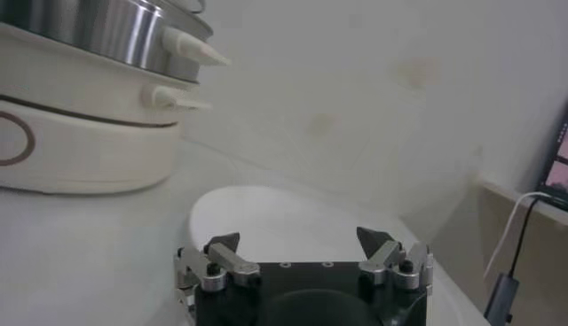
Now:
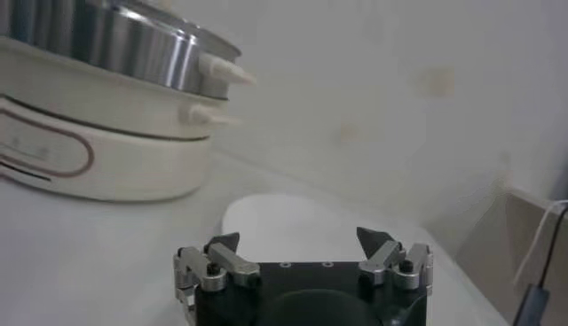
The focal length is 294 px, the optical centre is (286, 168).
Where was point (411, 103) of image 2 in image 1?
[389, 94]
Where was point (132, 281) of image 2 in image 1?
[81, 286]
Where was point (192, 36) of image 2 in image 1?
[157, 8]
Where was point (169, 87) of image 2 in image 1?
[130, 64]
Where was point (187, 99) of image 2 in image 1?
[151, 80]
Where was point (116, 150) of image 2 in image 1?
[66, 135]
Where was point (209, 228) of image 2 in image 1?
[176, 223]
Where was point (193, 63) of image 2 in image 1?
[157, 38]
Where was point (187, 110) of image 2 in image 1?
[150, 92]
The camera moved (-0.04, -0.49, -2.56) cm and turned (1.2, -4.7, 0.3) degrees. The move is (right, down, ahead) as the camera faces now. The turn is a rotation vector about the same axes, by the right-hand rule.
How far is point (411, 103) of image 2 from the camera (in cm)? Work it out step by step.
Match in image 1: (389, 94)
Lens distortion: small
With the camera's turn undone = (389, 94) rotated by (-1.2, 4.7, -0.3) degrees = (416, 98)
Shift in x = 416 - 411 = 5 px, too small to triangulate
Depth: about 65.8 cm
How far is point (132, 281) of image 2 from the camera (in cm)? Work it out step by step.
Match in image 1: (81, 286)
Lens distortion: small
With the camera's turn undone = (81, 286) rotated by (-1.2, 4.7, -0.3) degrees = (114, 288)
Shift in x = 114 - 132 = -18 px
Pixels from centre = 114 - 286 = -172 px
Depth = (focal length * move right - pixels from centre * move ahead) / shift = (294 * (-0.04) - (-172) * (-2.56)) / (-18) = (-11.76 - 440.32) / (-18) = -452.08 / (-18) = 25.1 cm
